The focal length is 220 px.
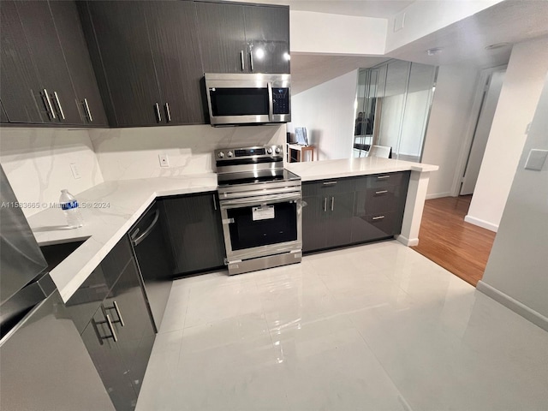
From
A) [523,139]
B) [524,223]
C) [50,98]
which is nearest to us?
[50,98]

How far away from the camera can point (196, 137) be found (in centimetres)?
221

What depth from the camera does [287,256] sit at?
2.22 m

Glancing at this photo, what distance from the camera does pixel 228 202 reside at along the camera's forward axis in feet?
6.08

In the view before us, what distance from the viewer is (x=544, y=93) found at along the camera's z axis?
4.51ft

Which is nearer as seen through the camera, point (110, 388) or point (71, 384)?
point (71, 384)

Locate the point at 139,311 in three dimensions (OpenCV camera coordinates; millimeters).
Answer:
(-787, 621, 1299)

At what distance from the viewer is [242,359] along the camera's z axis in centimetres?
137

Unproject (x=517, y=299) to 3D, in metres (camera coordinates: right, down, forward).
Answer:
(1.77, 0.68, 1.61)

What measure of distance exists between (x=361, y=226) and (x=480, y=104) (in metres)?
3.23

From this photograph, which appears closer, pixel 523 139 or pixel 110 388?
pixel 110 388

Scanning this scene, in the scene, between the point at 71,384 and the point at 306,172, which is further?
the point at 306,172

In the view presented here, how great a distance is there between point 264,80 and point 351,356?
213 cm

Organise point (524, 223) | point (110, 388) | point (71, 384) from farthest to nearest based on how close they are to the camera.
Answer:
1. point (524, 223)
2. point (110, 388)
3. point (71, 384)

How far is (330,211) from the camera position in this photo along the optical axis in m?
2.25

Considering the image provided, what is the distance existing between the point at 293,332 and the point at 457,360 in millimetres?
987

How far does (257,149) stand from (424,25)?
6.61 ft

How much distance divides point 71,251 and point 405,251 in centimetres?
279

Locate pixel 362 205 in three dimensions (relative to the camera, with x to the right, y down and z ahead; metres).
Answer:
(0.93, 0.00, 2.33)

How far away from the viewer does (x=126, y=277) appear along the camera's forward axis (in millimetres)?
1164

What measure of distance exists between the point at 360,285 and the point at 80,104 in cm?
249

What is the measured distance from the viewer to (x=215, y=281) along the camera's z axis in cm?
208

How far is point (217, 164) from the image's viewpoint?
2254mm
